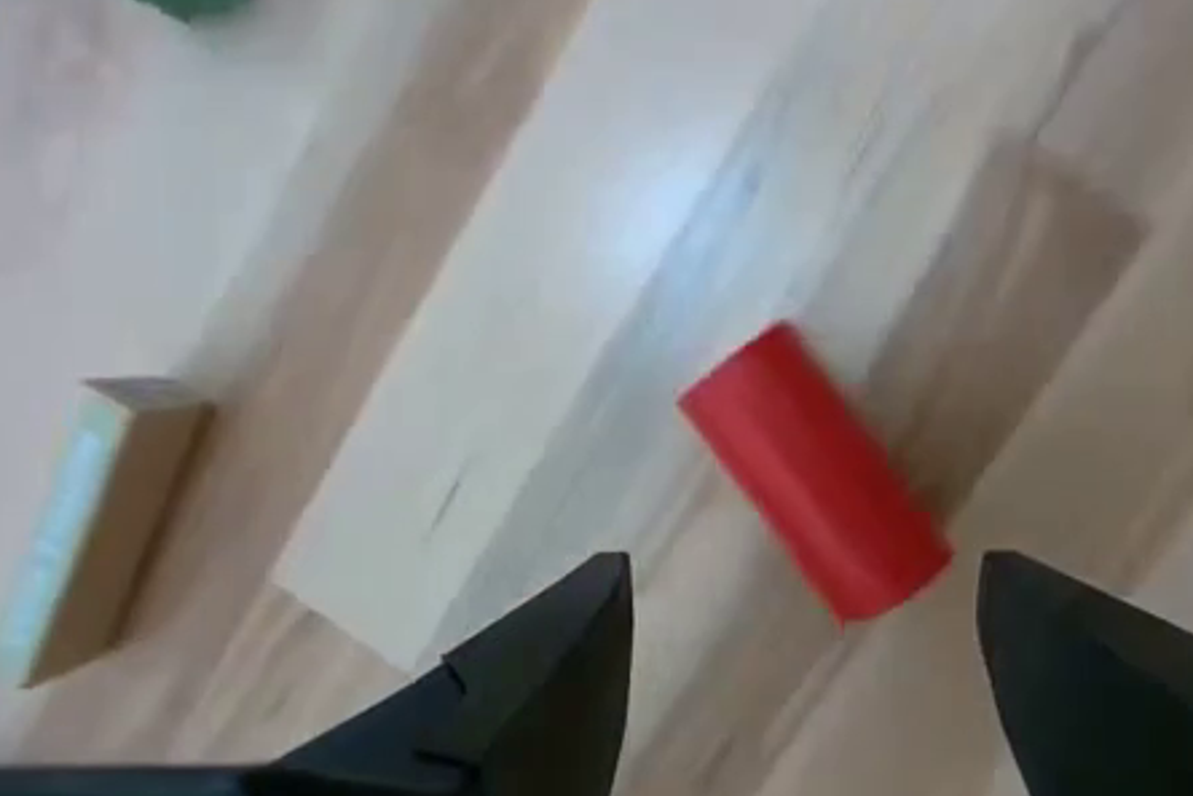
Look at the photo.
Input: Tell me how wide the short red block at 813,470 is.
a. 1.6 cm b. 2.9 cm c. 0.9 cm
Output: b
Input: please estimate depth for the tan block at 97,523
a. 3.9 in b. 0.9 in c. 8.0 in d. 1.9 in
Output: c
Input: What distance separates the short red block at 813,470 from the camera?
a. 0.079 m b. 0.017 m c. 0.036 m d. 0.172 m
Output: d
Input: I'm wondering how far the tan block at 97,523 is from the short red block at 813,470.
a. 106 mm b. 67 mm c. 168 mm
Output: c
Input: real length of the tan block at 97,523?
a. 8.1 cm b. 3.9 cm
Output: a
